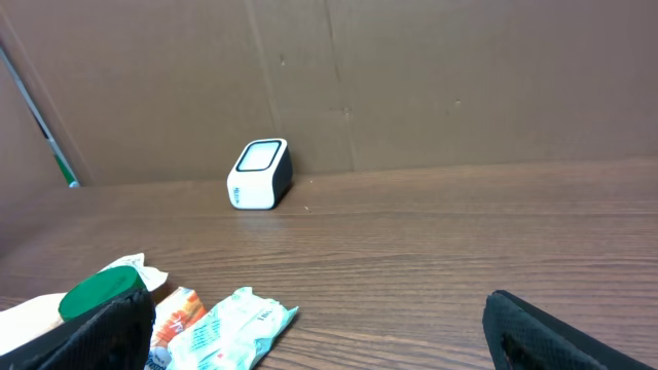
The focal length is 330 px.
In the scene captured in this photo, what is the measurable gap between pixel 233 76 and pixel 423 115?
1.217 ft

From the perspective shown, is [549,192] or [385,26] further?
[385,26]

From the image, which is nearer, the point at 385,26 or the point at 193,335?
the point at 193,335

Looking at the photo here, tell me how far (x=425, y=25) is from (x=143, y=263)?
55.1 cm

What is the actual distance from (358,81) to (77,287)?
1.604 feet

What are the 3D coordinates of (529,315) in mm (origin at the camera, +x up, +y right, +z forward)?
(-30, 46, 75)

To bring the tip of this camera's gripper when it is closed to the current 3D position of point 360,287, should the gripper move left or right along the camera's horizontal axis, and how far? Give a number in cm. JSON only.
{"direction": "right", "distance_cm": 3.8}

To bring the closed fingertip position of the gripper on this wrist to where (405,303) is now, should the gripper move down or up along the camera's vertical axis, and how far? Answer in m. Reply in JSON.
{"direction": "down", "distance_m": 0.086}

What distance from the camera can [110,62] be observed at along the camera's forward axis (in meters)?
0.739

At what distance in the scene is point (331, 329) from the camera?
32.2 centimetres

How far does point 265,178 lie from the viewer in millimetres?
561

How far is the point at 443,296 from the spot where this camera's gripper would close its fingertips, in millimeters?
277

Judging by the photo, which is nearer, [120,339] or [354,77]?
[120,339]

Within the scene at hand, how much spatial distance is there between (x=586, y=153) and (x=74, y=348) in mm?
666

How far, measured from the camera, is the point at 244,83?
65.7cm

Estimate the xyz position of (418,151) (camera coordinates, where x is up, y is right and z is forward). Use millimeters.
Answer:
(58, 171, 613)

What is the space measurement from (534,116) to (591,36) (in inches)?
4.97

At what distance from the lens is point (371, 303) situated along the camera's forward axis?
0.341 m

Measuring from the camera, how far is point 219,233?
532 millimetres

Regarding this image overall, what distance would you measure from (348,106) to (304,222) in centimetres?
23.6

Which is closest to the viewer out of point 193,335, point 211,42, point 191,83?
point 193,335

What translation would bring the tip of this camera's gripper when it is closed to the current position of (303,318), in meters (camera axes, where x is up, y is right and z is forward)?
(-0.103, -0.023, 0.246)

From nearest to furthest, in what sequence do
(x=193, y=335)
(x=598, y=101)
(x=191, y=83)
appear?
(x=193, y=335) < (x=598, y=101) < (x=191, y=83)

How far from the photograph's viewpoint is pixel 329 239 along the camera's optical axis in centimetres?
46.1

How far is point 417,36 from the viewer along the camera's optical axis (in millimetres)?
530

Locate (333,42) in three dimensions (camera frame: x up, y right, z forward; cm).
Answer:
(24.2, 1.3, 57.2)

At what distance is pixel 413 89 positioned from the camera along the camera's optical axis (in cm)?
56.8
